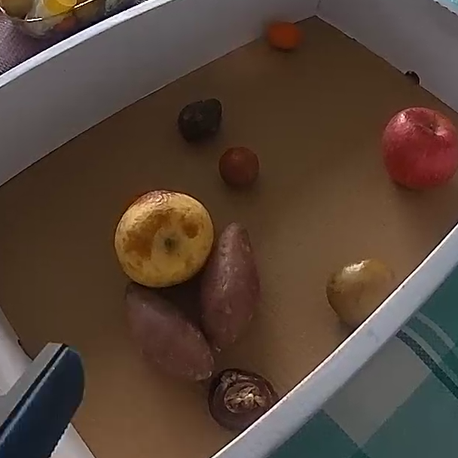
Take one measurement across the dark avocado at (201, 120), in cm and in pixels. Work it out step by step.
True size ≈ 3.9 cm
Opposite edges: (177, 125), (222, 117)
Apparent size = √((222 − 177)² + (125 − 117)²) = 46 px
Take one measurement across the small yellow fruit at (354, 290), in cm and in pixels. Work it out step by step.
True size ≈ 4.5 cm
Opposite edges: (334, 311), (383, 262)
Apparent size = √((383 − 334)² + (311 − 262)²) = 69 px
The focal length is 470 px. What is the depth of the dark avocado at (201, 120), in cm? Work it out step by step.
Distance from the camera = focal length × true size ÷ apparent size = 470 × 3.9 ÷ 46 = 39.8 cm
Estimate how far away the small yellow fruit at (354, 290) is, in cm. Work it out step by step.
Distance from the camera = focal length × true size ÷ apparent size = 470 × 4.5 ÷ 69 = 30.7 cm
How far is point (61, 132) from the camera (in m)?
0.365
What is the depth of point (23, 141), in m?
0.337
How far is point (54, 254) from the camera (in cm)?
32.4
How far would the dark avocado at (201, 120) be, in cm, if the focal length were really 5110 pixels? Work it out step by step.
Distance from the camera = focal length × true size ÷ apparent size = 5110 × 3.9 ÷ 46 = 433.2 cm
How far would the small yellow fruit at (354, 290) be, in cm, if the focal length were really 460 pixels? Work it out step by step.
Distance from the camera = focal length × true size ÷ apparent size = 460 × 4.5 ÷ 69 = 30.0 cm
